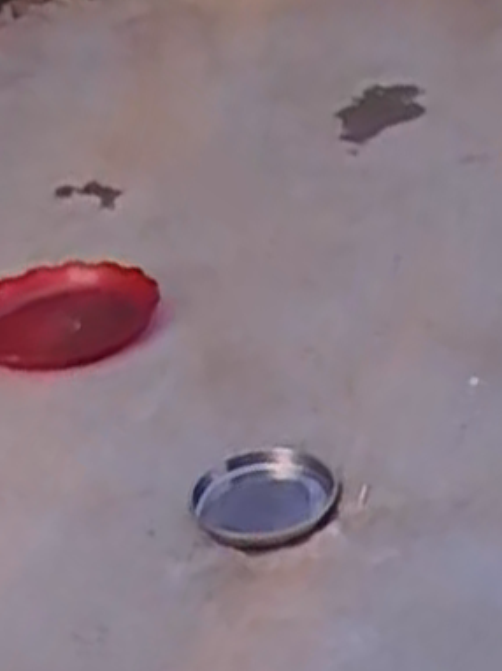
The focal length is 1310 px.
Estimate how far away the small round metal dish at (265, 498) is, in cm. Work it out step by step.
Opposite edges: (190, 511), (339, 481)
Real span ≈ 14.3 cm
Span in the image = √((339 − 190)² + (511 − 481)²) = 152 px
Distance = focal length × real span / span in the image = 1310 × 14.3 / 152 = 123.2 cm
